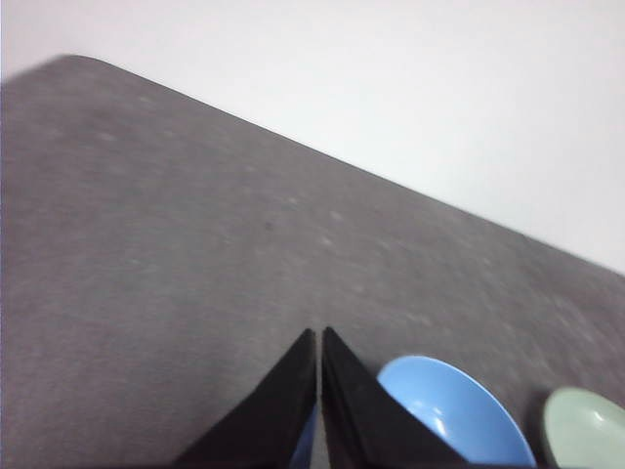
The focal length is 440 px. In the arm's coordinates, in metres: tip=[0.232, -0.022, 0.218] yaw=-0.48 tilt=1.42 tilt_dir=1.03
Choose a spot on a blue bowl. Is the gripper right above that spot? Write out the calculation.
Blue bowl: at (454, 411)
Where the gripper would land: below the image
Error right in the image: about 0.194 m
Error up in the image: about 0.160 m
Image right, in the arm's axes = (cos(yaw), sin(yaw)) = (cos(-0.48), sin(-0.48)) = (0.887, -0.462)
Image up, in the arm's axes = (-sin(yaw), cos(yaw)) = (0.462, 0.887)
Move = error right * image right + error up * image up = 0.194 * (0.887, -0.462) + 0.160 * (0.462, 0.887) = (0.246, 0.052) m
Goal = tip + move = (0.232, -0.022) + (0.246, 0.052) = (0.478, 0.030) m
Length of the move = sqrt(0.246^2 + 0.052^2) = 0.251 m
Lined up (within 0.02 m)? 0.251 >= 0.02, so no
